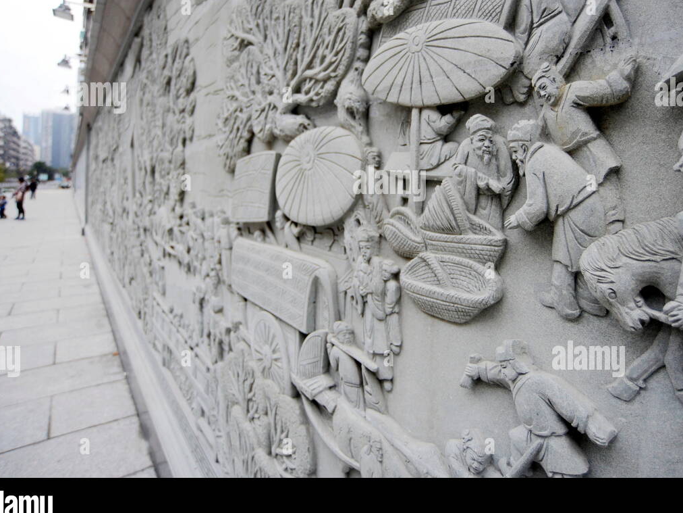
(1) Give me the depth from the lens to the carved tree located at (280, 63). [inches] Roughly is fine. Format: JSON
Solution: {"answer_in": 49}
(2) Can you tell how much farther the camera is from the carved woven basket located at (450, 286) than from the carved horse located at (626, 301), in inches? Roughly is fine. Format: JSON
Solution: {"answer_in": 8}
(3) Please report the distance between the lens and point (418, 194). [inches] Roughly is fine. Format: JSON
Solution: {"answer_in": 33}
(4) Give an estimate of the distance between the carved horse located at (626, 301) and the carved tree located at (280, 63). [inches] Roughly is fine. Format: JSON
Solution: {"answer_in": 41}
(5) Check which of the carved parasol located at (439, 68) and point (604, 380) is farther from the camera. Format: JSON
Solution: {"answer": "carved parasol located at (439, 68)"}
